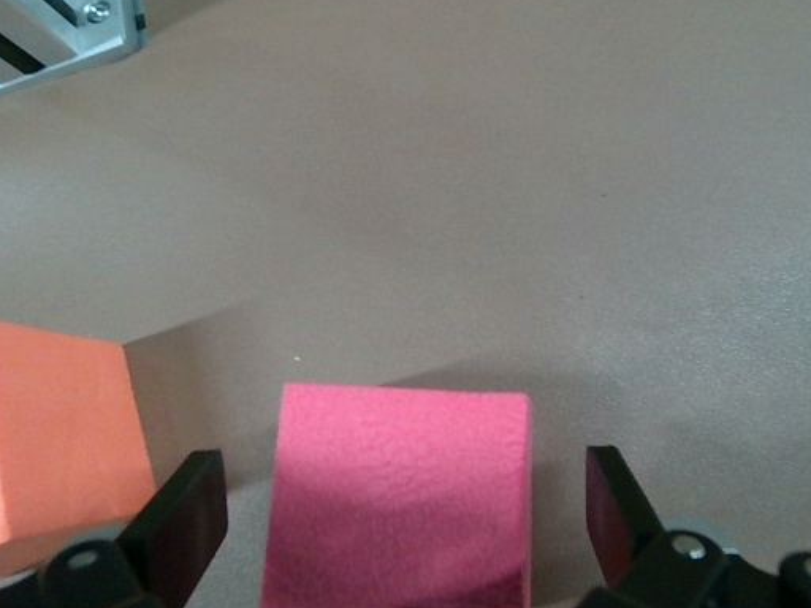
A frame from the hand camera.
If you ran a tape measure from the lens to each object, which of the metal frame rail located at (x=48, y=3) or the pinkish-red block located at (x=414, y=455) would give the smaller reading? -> the pinkish-red block
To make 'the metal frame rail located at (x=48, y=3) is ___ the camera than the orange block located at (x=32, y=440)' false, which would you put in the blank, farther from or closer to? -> closer to
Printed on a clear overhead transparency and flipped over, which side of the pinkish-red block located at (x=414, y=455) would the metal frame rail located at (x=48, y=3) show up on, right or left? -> right
